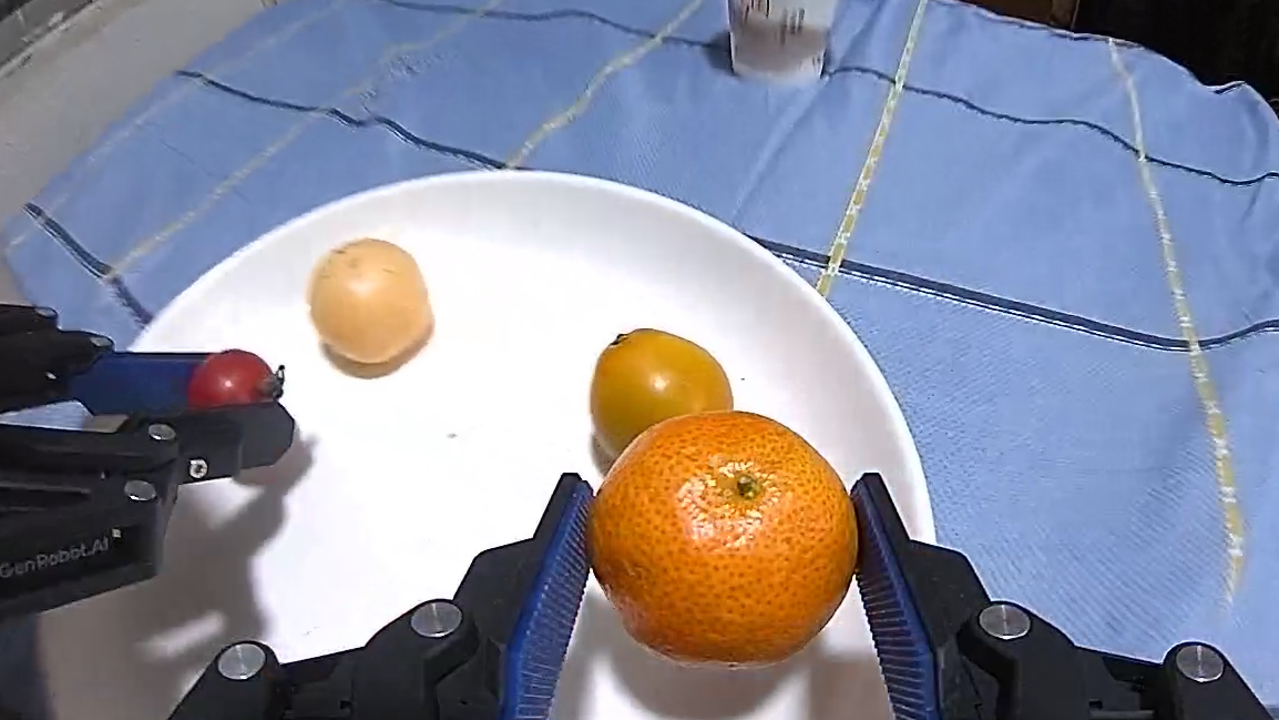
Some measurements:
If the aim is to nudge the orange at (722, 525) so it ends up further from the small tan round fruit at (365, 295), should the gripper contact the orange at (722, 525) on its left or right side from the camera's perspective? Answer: left
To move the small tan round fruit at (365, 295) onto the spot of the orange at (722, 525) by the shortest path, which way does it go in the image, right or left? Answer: right
